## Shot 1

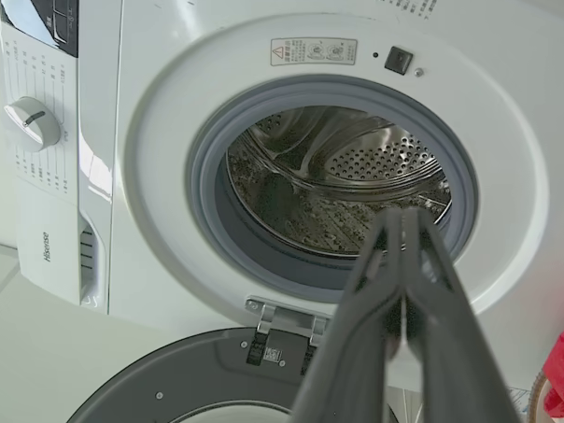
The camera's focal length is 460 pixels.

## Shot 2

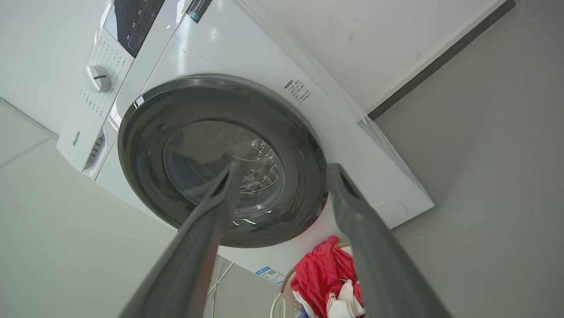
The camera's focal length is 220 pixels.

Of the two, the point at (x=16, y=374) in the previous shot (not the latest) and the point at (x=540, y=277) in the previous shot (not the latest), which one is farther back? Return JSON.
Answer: {"result": "point at (x=16, y=374) in the previous shot (not the latest)"}
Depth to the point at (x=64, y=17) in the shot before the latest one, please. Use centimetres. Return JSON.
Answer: {"result_cm": 45.6}
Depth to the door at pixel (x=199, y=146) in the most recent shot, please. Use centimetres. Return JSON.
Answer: {"result_cm": 52.7}
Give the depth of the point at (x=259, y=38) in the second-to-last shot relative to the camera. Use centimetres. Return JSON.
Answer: {"result_cm": 43.5}
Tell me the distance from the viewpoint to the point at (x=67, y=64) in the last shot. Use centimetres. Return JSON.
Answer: {"result_cm": 101.5}
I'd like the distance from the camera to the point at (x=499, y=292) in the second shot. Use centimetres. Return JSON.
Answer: {"result_cm": 38.4}
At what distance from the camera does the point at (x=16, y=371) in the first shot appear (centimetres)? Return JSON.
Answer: {"result_cm": 138.0}
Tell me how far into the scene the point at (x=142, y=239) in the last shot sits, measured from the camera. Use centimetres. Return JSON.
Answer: {"result_cm": 123.4}
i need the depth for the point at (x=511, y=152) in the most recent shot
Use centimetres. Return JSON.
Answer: {"result_cm": 51.1}
